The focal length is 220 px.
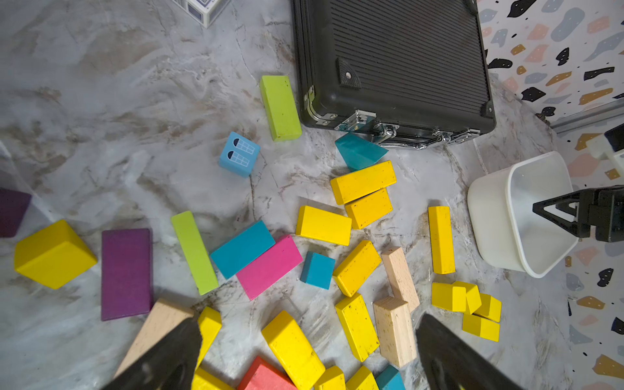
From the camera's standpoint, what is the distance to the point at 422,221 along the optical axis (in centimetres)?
32.0

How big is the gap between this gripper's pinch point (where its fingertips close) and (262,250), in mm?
107

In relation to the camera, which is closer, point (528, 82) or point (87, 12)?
point (87, 12)

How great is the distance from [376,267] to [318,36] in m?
0.245

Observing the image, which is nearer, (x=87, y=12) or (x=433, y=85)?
(x=87, y=12)

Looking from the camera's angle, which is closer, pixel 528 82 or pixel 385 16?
pixel 385 16

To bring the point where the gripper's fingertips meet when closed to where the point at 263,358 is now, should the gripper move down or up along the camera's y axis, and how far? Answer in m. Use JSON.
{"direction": "down", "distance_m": 0.088}

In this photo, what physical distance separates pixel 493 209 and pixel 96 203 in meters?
0.470

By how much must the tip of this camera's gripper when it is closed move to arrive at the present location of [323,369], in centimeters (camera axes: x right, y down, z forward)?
(1.4, 9.4, 10.8)

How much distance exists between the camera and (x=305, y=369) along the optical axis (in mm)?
196

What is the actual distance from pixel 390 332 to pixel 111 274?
0.867 ft

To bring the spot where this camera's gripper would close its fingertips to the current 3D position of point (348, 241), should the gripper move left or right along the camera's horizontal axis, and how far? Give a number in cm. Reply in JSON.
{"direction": "right", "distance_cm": 4.5}

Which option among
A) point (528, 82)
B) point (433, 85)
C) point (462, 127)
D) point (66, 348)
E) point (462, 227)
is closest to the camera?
point (66, 348)

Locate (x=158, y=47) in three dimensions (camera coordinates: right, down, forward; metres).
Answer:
(-0.135, -0.131, 0.197)

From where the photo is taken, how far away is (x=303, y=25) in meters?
0.226

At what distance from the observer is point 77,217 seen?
6.39 inches

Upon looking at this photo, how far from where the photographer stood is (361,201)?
26.0 centimetres

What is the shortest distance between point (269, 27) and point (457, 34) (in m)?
0.257

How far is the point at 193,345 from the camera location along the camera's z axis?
0.090m

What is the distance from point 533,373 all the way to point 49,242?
0.706 metres

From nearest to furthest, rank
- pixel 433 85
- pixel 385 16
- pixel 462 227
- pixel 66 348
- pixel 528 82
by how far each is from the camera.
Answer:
1. pixel 66 348
2. pixel 385 16
3. pixel 433 85
4. pixel 462 227
5. pixel 528 82

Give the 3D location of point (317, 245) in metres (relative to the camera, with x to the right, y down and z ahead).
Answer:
(0.010, 0.045, 0.243)

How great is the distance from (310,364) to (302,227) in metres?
0.116

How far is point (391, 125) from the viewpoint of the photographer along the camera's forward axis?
0.254 meters

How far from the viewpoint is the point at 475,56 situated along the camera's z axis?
31.6 cm

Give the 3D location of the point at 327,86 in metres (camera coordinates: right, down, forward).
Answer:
(0.018, -0.099, 0.200)

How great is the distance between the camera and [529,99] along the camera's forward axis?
1.816ft
